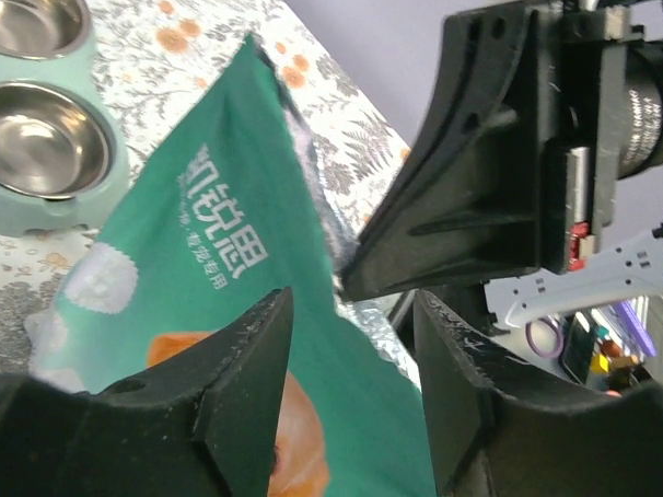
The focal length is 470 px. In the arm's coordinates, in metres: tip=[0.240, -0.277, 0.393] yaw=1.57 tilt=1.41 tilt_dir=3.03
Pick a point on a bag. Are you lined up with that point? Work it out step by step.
Bag: at (209, 240)
Where the gripper would land if lowered vertically: (111, 424)
Offset right in the image: about -0.029 m, after correcting for the viewing angle (in raw pixels, the point is right of the landing spot)
Offset up in the image: about 0.039 m
Image right, in the arm's axes = (cos(yaw), sin(yaw)) = (cos(1.57), sin(1.57)) = (0.001, 1.000)
Image up, in the arm's axes = (-sin(yaw), cos(yaw)) = (-1.000, 0.001)
Move = offset right * image right + offset up * image up = -0.029 * (0.001, 1.000) + 0.039 * (-1.000, 0.001) = (-0.039, -0.029) m
Goal = tip + move = (0.240, -0.277) + (-0.039, -0.029) = (0.201, -0.306) m
Length of the move = sqrt((-0.039)^2 + (-0.029)^2) = 0.049 m
Lined up (within 0.02 m)? 0.049 >= 0.02, so no
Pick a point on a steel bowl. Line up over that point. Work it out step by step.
Steel bowl: at (35, 141)
Where the gripper would land if lowered vertically: (111, 424)
Offset right in the image: about -0.131 m
Offset up in the image: about 0.242 m
Image right, in the arm's axes = (cos(yaw), sin(yaw)) = (cos(1.57), sin(1.57)) = (0.001, 1.000)
Image up, in the arm's axes = (-sin(yaw), cos(yaw)) = (-1.000, 0.001)
Move = offset right * image right + offset up * image up = -0.131 * (0.001, 1.000) + 0.242 * (-1.000, 0.001) = (-0.242, -0.131) m
Goal = tip + move = (0.240, -0.277) + (-0.242, -0.131) = (-0.002, -0.408) m
Length of the move = sqrt((-0.242)^2 + (-0.131)^2) = 0.275 m
Already lined up (within 0.02 m)? 0.275 >= 0.02, so no
